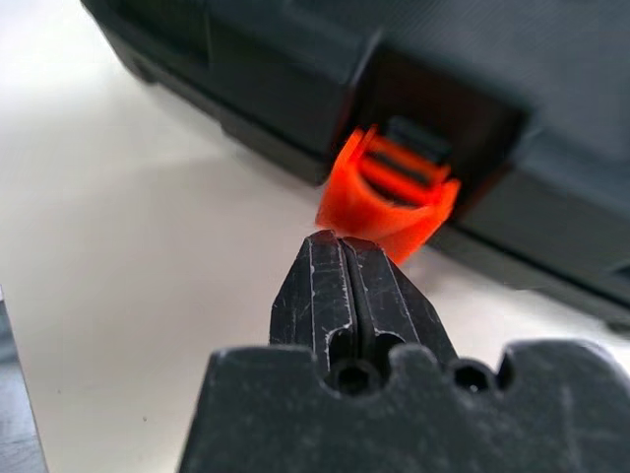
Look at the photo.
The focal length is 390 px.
**Can you estimate how wide the small orange latch at pixel (x=389, y=203) actually is? No need to be exact. Tell me briefly.**
Around 3 centimetres, I'd say.

**Estimate depth: the small orange latch at pixel (x=389, y=203). No need to be exact. Answer in a sentence.**
It's roughly 9 centimetres from the lens.

